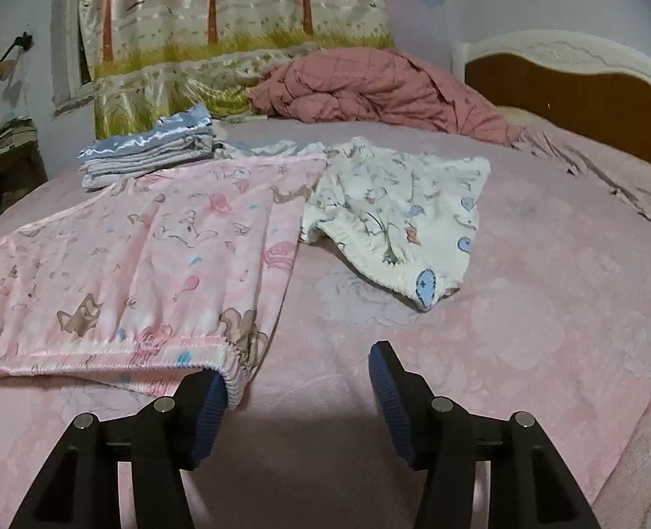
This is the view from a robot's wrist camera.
Input: The surface at <519, 158> and the surface at <62, 215>: which one is nearer to the camera? Use a full sentence.
Output: Weighing the surface at <519, 158> against the surface at <62, 215> for camera distance, the nearer is the surface at <62, 215>.
Input: Of the surface at <255, 172> and the surface at <323, 382>, which one is farther from the camera? Use a full sentence.
Output: Between the surface at <323, 382> and the surface at <255, 172>, the object deeper in the scene is the surface at <255, 172>.
Input: Out of the surface at <279, 149> and the surface at <285, 29>, which one is the farther away? Use a full sentence.
Output: Given the surface at <279, 149> and the surface at <285, 29>, the farther one from the lens is the surface at <285, 29>.
Input: Give the depth of the surface at <159, 159> relative to the camera. Use a full sentence.
Output: The surface at <159, 159> sits 0.475 m from the camera.
Input: Distance between the surface at <285, 29> and the surface at <62, 215> please
Use a full sentence.
Output: The estimated distance from the surface at <62, 215> to the surface at <285, 29> is 1.181 m.
